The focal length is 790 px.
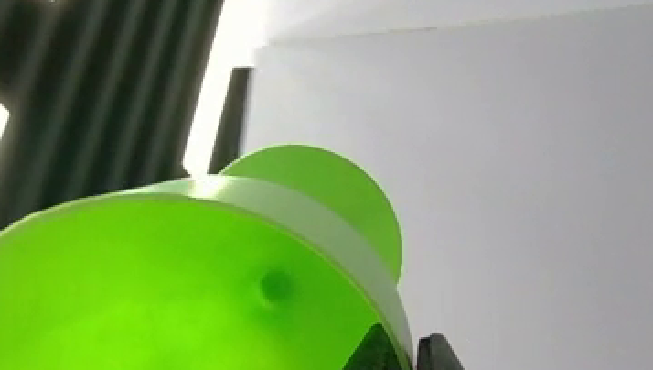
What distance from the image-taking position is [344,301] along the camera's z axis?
0.495ft

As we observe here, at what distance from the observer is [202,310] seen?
15.8cm

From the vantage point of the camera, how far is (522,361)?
29.74 inches

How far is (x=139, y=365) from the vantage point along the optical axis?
0.158 meters

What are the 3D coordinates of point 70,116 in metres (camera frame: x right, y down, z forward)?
(-0.701, -0.185, 2.318)

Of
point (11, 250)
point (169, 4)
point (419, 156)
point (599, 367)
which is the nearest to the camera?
point (11, 250)

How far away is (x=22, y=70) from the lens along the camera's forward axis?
222.6 centimetres

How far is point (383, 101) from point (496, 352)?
0.355 meters

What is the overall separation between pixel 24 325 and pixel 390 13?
0.902 m

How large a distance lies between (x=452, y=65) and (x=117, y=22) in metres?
1.751

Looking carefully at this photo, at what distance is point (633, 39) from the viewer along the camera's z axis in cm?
89.9

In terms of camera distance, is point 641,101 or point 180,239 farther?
point 641,101

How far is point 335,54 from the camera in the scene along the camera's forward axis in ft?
3.435

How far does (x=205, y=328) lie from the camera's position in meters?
0.158

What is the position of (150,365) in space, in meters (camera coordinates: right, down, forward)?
(-0.034, 0.036, 0.158)

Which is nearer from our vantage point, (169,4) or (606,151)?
(606,151)

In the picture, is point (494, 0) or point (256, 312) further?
point (494, 0)

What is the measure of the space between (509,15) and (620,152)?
0.243 meters

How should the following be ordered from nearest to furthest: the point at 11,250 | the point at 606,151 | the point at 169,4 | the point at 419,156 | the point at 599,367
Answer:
the point at 11,250, the point at 599,367, the point at 606,151, the point at 419,156, the point at 169,4

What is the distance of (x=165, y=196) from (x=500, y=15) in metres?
0.895

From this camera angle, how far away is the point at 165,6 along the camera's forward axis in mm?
2675

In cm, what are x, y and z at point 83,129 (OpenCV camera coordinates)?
(-67.4, -15.1, 234.0)

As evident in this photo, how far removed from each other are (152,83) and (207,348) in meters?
2.517
